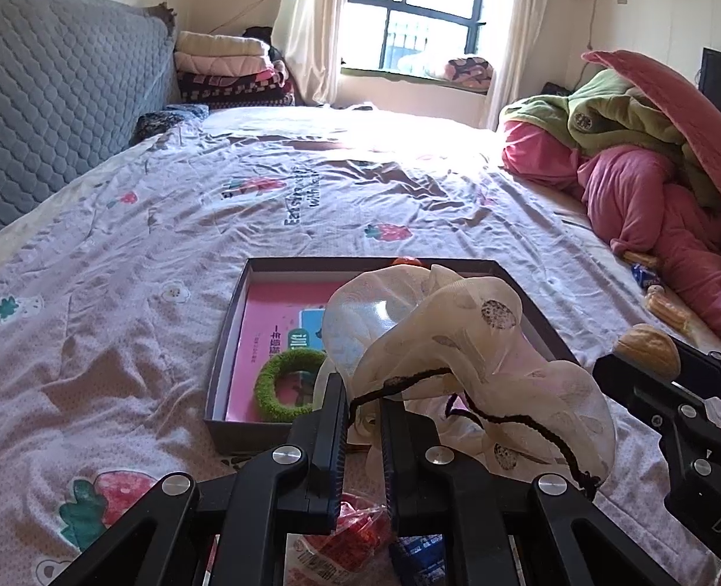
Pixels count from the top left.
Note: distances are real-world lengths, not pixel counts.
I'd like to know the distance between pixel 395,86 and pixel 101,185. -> Looks like 2567 mm.
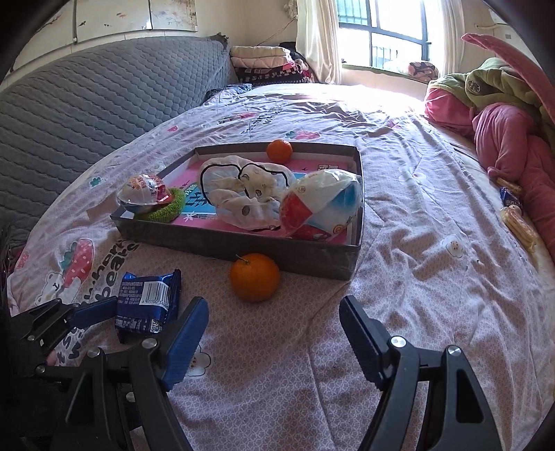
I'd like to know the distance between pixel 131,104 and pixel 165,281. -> Looks like 973 mm.
